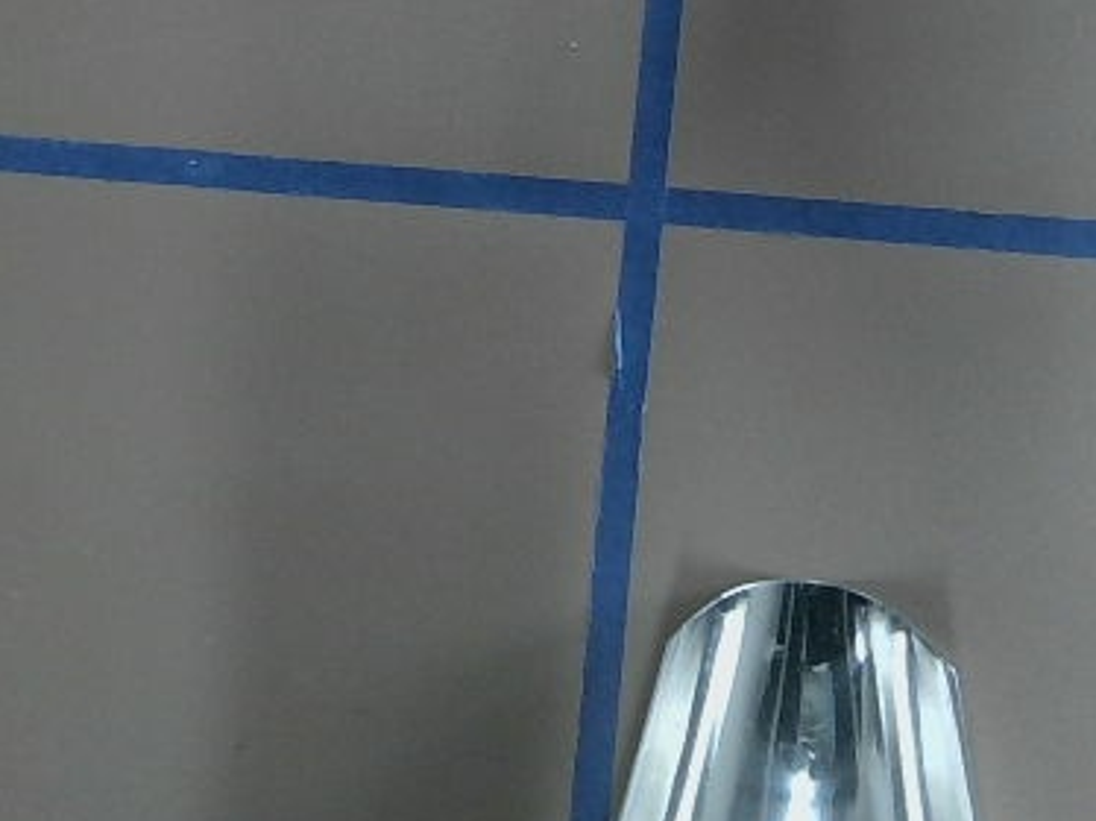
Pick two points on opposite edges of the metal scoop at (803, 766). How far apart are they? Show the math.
Real size ≈ 8.0 cm
Endpoints: (634, 766), (965, 766)
Size in the image = 965 - 634 = 331 px
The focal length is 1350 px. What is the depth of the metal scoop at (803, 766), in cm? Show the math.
Depth = focal length * real size / size in the image = 1350 * 8.0 / 331 = 32.6 cm
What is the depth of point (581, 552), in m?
0.351
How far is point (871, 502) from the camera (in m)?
0.348
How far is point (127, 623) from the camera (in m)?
0.356
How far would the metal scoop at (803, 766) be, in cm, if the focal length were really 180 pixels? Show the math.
Depth = focal length * real size / size in the image = 180 * 8.0 / 331 = 4.4 cm
